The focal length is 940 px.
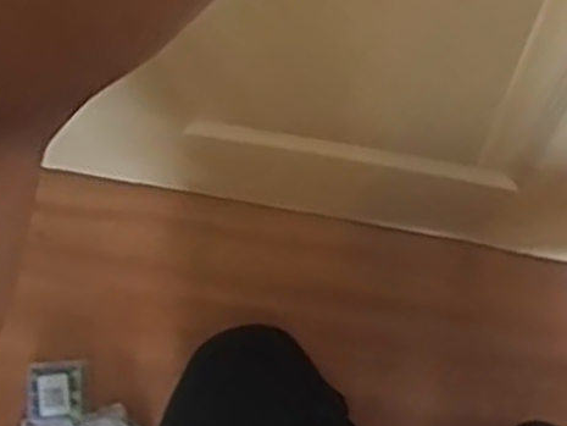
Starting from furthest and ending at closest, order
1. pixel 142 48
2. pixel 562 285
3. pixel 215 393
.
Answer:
pixel 562 285 → pixel 215 393 → pixel 142 48

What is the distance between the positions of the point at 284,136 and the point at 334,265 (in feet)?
0.829

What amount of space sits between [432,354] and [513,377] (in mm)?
88

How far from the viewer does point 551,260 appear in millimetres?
964

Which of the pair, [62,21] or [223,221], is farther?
[223,221]

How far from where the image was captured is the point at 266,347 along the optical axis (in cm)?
86.7

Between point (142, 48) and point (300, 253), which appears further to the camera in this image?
point (300, 253)

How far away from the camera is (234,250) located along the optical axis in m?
1.018

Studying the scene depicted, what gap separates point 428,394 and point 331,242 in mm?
192

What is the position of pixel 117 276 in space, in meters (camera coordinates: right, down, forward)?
(-0.180, 0.069, 1.030)

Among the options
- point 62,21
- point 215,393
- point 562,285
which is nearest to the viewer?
point 62,21

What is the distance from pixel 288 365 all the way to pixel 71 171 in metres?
0.335

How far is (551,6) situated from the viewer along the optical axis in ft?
1.565

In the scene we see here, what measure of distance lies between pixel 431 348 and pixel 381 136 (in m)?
0.320

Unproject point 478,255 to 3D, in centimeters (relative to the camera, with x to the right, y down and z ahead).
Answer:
(20.9, 4.6, 99.3)

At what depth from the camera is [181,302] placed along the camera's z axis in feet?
3.360

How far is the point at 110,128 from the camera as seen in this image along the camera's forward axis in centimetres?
94.1

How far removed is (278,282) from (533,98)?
46.8cm

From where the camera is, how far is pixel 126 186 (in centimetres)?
101.9

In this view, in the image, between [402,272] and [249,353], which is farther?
[402,272]

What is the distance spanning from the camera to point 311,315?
1008 millimetres

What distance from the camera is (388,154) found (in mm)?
784

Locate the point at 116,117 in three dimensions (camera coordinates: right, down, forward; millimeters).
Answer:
(-162, -92, 920)
